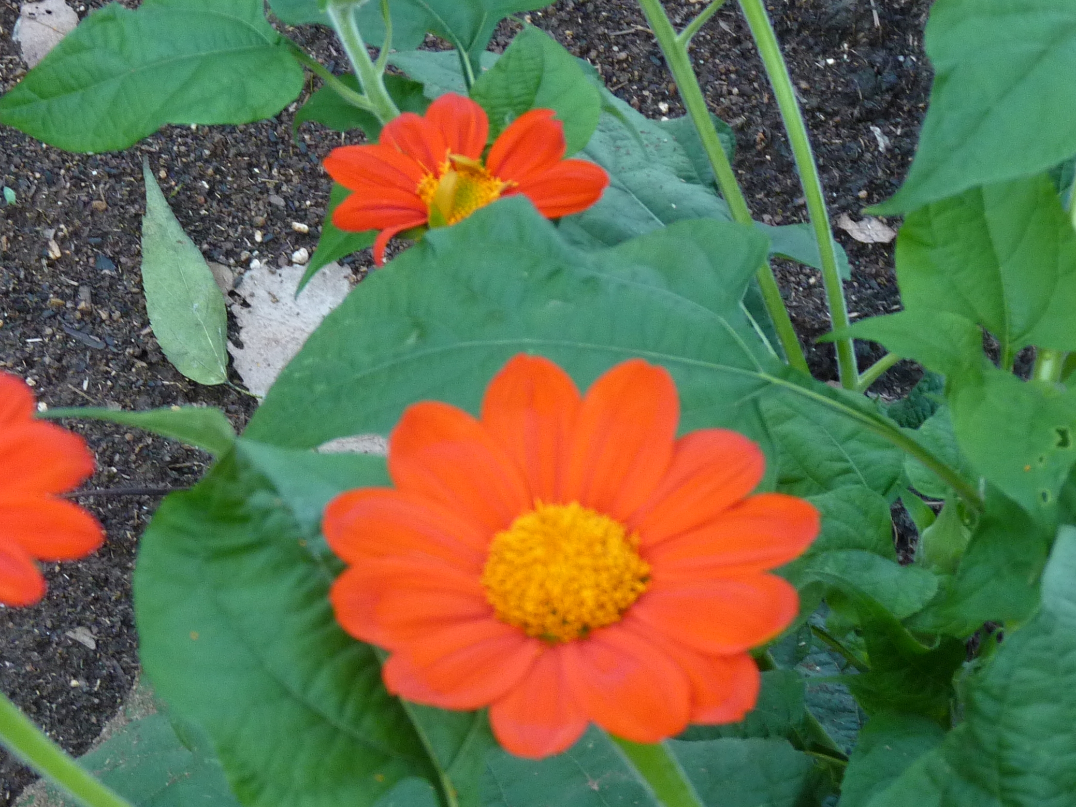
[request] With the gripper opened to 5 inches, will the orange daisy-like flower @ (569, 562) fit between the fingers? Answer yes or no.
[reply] Yes.
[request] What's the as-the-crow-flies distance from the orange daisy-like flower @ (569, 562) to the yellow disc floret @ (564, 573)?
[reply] 0.1 inches.
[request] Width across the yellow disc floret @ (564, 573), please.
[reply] 0.9 inches.
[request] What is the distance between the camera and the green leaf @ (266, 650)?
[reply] 14.0 inches.
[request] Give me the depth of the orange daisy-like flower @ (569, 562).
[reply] 13.7 inches.
